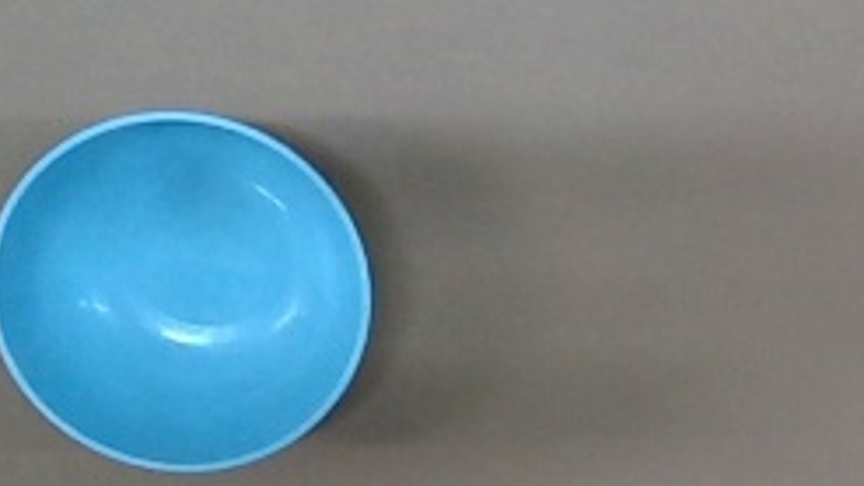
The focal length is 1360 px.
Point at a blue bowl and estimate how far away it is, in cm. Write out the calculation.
Pixel: (180, 274)
Edges: (178, 113), (178, 470)
Span in pixels = 470 - 113 = 357 px
Actual span: about 13.2 cm
Depth = focal length * actual span / span in pixels = 1360 * 13.2 / 357 = 50.3 cm
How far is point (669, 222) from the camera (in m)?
0.548
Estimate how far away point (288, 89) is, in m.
0.521
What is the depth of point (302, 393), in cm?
50.9
